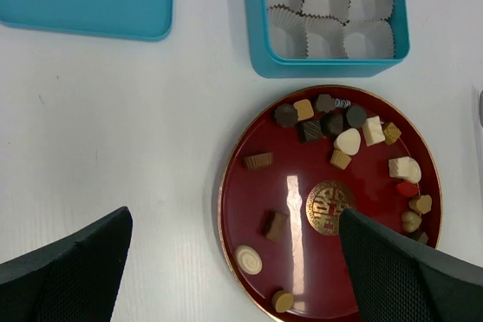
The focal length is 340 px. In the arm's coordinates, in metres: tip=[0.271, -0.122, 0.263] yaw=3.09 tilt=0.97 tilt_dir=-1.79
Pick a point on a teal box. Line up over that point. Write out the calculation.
Teal box: pixel (270, 65)
Going straight down, the gripper lands at: (184, 207)
Gap right in the image ≈ 0.091 m
Gap up in the image ≈ 0.161 m
Image right, in the arm's axes = (cos(yaw), sin(yaw)) = (cos(3.09), sin(3.09)) = (-0.999, 0.052)
Image up, in the arm's axes = (-sin(yaw), cos(yaw)) = (-0.052, -0.999)
Move = gap right · image right + gap up · image up = 0.091 · (-0.999, 0.052) + 0.161 · (-0.052, -0.999) = (-0.099, -0.156) m
Goal = tip + move = (0.271, -0.122) + (-0.099, -0.156) = (0.172, -0.278) m
Distance to move = √((-0.099)² + (-0.156)²) = 0.185 m
Already lined up (within 0.02 m)? 0.185 ≥ 0.02, so no
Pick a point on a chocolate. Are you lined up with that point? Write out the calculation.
Chocolate: pixel (285, 113)
Going straight down, the gripper lands at: (184, 207)
Gap right in the image ≈ 0.113 m
Gap up in the image ≈ 0.110 m
Image right, in the arm's axes = (cos(yaw), sin(yaw)) = (cos(3.09), sin(3.09)) = (-0.999, 0.052)
Image up, in the arm's axes = (-sin(yaw), cos(yaw)) = (-0.052, -0.999)
Move = gap right · image right + gap up · image up = 0.113 · (-0.999, 0.052) + 0.110 · (-0.052, -0.999) = (-0.119, -0.104) m
Goal = tip + move = (0.271, -0.122) + (-0.119, -0.104) = (0.152, -0.226) m
Distance to move = √((-0.119)² + (-0.104)²) = 0.158 m
Lined up (within 0.02 m)? 0.158 ≥ 0.02, so no
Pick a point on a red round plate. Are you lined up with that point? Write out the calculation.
Red round plate: pixel (304, 265)
Going straight down, the gripper lands at: (184, 207)
Gap right in the image ≈ 0.147 m
Gap up in the image ≈ -0.072 m
Image right, in the arm's axes = (cos(yaw), sin(yaw)) = (cos(3.09), sin(3.09)) = (-0.999, 0.052)
Image up, in the arm's axes = (-sin(yaw), cos(yaw)) = (-0.052, -0.999)
Move = gap right · image right + gap up · image up = 0.147 · (-0.999, 0.052) + (-0.072) · (-0.052, -0.999) = (-0.143, 0.080) m
Goal = tip + move = (0.271, -0.122) + (-0.143, 0.080) = (0.128, -0.042) m
Distance to move = √((-0.143)² + 0.080²) = 0.164 m
Lined up (within 0.02 m)? 0.164 ≥ 0.02, so no
